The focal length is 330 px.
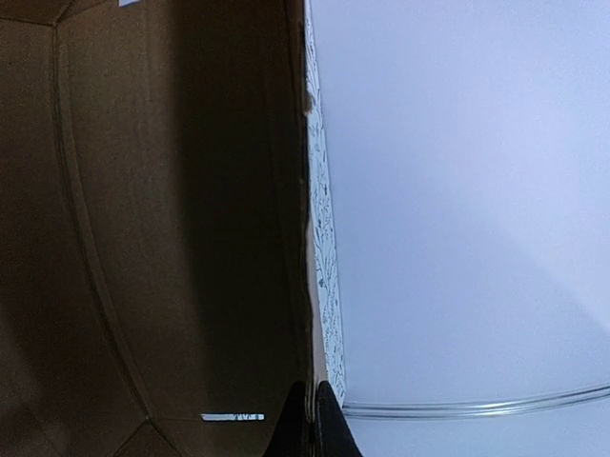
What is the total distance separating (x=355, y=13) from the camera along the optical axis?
1.551ft

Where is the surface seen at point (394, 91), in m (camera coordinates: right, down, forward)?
(0.147, -0.227, 0.503)

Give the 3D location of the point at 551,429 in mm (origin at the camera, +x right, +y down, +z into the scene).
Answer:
(589, 489, 518)

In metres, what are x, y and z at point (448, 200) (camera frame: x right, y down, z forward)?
(0.250, -0.046, 0.536)

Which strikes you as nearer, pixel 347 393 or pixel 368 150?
pixel 368 150

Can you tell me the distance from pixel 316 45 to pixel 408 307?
1.724 ft

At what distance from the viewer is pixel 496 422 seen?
0.60 meters

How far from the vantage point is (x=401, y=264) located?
23.30 inches

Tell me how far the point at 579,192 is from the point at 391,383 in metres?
0.58

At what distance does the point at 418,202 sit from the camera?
21.65 inches

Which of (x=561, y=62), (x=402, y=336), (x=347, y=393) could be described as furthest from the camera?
(x=347, y=393)

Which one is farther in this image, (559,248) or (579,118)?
(559,248)

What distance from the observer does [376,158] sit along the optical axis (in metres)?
0.55

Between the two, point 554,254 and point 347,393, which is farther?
point 347,393

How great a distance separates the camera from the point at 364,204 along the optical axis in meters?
0.57

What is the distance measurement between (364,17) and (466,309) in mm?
583

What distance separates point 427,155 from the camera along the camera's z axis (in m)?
0.52

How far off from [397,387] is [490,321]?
0.27m

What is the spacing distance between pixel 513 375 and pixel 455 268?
1.129 feet

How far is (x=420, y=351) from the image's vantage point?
640 mm

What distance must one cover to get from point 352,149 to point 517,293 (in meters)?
0.44

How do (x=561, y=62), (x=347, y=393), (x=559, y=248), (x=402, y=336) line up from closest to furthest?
(x=561, y=62), (x=559, y=248), (x=402, y=336), (x=347, y=393)

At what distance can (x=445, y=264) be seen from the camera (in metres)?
0.57
